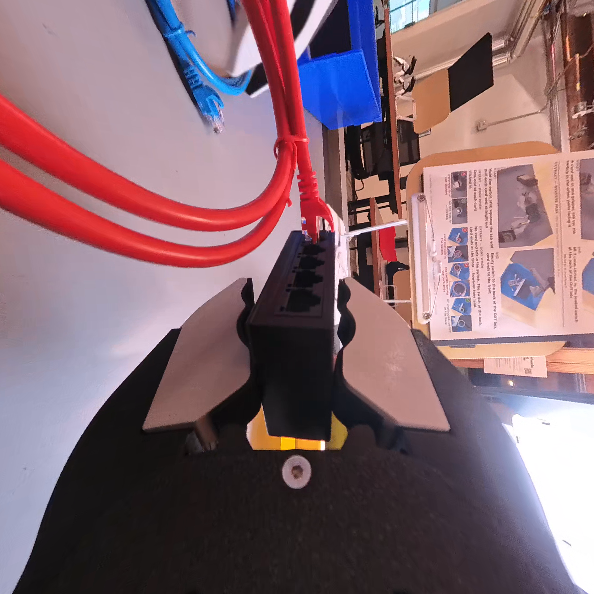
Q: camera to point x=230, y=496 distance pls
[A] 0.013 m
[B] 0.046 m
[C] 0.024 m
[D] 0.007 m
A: B
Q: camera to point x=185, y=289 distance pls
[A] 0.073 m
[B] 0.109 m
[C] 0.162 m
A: C
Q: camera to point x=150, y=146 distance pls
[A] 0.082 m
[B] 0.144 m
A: B
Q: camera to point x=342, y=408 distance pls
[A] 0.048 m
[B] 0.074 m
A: B
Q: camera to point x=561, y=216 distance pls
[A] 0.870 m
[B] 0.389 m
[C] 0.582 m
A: B
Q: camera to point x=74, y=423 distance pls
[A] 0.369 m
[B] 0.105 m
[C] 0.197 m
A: B
